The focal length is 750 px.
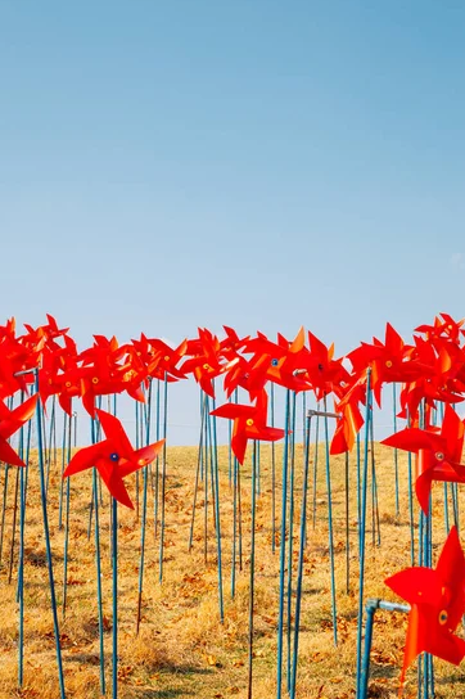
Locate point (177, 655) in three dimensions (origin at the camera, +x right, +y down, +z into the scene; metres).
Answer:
(-0.56, 3.12, 7.64)

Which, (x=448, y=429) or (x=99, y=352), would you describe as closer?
(x=448, y=429)

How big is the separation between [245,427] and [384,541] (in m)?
6.36

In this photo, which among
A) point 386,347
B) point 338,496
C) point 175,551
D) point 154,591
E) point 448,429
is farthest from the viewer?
point 338,496

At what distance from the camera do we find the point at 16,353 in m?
7.70

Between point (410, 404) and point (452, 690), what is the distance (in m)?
2.54

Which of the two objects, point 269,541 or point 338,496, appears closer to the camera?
point 269,541

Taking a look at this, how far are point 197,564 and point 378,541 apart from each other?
9.38 feet

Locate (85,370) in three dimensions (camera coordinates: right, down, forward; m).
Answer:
(-1.47, 0.21, 7.46)

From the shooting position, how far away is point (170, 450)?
21.0 metres

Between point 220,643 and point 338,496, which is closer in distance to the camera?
point 220,643

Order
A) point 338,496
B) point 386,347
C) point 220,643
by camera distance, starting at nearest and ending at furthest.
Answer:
point 386,347, point 220,643, point 338,496

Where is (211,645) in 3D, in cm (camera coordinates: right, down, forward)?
(-22, 314, 795)

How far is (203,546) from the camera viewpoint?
1178 cm

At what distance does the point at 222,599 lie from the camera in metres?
8.89

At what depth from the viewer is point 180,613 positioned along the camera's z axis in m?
8.96

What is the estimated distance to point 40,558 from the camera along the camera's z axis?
11571 millimetres

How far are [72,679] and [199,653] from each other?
4.66ft

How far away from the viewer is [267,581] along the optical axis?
9910 millimetres

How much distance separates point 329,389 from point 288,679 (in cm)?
268

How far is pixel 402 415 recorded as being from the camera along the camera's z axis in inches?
320

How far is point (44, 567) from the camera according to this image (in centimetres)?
1122

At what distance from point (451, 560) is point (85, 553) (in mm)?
9408
